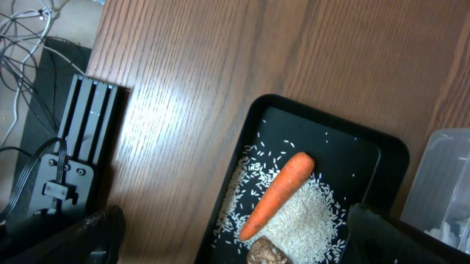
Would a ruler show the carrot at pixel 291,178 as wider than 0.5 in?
Yes.

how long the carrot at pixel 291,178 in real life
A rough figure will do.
5 in.

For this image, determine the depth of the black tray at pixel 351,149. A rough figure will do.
12 in.

